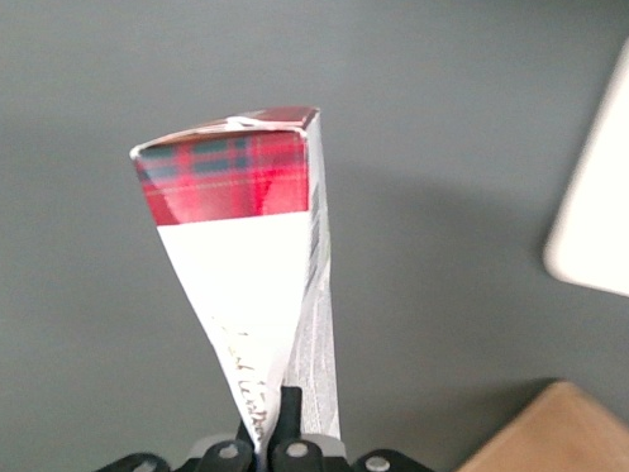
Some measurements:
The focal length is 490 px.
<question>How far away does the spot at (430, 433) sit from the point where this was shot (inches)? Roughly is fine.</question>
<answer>24 inches</answer>
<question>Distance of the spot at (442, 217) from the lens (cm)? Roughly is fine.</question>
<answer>53 centimeters</answer>
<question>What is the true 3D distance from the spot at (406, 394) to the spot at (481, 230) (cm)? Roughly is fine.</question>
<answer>22 centimeters</answer>
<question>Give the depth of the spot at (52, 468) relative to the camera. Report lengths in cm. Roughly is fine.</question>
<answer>68 centimeters</answer>
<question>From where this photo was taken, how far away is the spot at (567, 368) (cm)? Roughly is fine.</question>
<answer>57 centimeters</answer>
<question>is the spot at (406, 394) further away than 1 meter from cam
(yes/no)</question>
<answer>no</answer>
